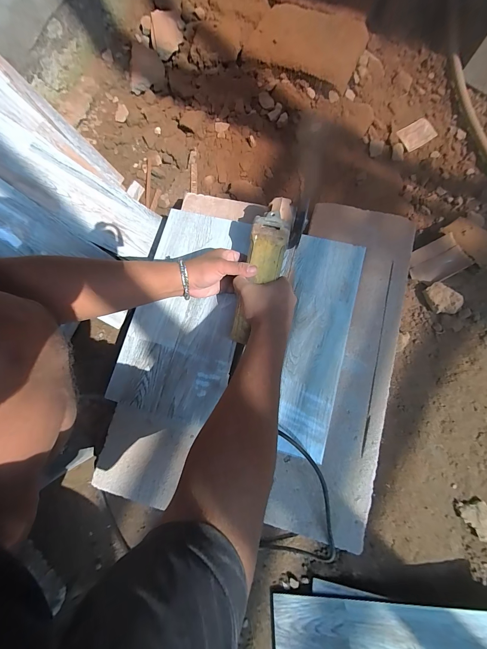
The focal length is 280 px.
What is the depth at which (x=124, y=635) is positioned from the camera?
152 millimetres

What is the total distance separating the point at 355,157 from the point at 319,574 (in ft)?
2.833

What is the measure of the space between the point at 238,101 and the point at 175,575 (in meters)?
0.887

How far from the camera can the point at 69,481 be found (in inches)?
21.83

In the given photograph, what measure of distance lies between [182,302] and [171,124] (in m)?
0.521

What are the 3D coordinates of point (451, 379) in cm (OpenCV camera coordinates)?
(41.9, 11.1, 55.6)

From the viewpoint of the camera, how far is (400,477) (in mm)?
528

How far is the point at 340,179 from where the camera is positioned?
0.637m

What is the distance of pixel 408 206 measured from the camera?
63.4cm

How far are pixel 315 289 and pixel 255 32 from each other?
2.293 ft

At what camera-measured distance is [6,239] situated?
0.482 m

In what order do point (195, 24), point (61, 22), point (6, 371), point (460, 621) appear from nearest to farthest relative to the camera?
point (6, 371)
point (460, 621)
point (61, 22)
point (195, 24)

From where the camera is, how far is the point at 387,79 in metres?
0.706

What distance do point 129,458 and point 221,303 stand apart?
1.056 ft

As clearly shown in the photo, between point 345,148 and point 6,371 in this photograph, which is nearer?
point 6,371

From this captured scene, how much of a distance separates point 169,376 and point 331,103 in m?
0.747

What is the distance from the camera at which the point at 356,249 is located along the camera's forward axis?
20.69 inches

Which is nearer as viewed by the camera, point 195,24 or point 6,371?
point 6,371

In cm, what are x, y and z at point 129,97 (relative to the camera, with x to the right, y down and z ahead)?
(-31.3, -62.1, 75.4)

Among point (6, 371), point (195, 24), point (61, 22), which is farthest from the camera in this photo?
point (195, 24)

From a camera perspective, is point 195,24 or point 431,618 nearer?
point 431,618

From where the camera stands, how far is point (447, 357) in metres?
0.562

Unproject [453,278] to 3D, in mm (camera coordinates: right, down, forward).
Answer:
(443, -96, 581)
